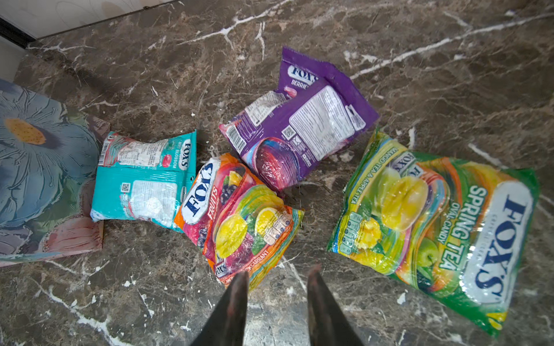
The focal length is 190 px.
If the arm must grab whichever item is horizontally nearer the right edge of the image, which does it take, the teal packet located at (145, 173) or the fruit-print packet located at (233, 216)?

The fruit-print packet

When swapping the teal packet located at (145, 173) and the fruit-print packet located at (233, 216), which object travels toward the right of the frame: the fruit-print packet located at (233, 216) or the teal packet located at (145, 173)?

The teal packet

